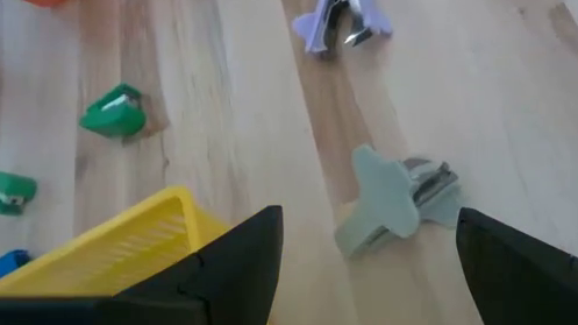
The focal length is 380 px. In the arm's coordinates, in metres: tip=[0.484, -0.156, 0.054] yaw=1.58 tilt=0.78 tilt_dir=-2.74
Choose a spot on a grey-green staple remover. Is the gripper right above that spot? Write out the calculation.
Grey-green staple remover: at (395, 199)
Going straight down, the gripper lands at: (389, 233)
Offset right in the image ≈ 0.003 m
Offset up in the image ≈ 0.011 m
Image right, in the arm's axes = (cos(yaw), sin(yaw)) = (cos(1.58), sin(1.58)) = (-0.009, 1.000)
Image up, in the arm's axes = (-sin(yaw), cos(yaw)) = (-1.000, -0.009)
Move = offset right × image right + offset up × image up = 0.003 × (-0.009, 1.000) + 0.011 × (-1.000, -0.009) = (-0.011, 0.003) m
Target = tip + move = (0.484, -0.156) + (-0.011, 0.003) = (0.473, -0.153) m
Distance to move = √((-0.011)² + 0.003²) = 0.011 m
Lined up (within 0.02 m)? 0.011 < 0.02, so yes
